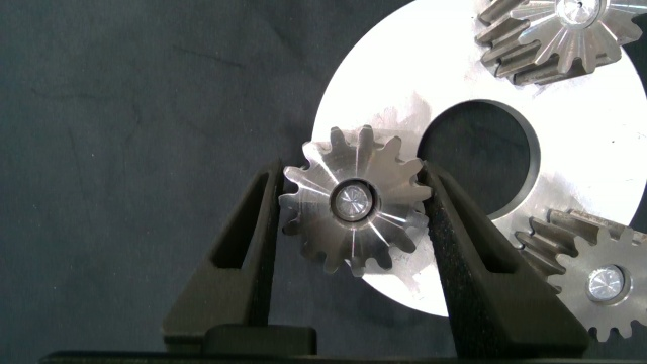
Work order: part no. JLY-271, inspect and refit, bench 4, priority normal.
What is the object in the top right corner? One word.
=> Gear
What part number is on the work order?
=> JLY-271
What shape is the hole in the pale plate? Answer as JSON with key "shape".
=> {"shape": "circle"}
Depth reading at the point at (353, 210)?
=> Roughly 0.108 m.
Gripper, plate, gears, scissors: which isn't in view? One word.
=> Scissors
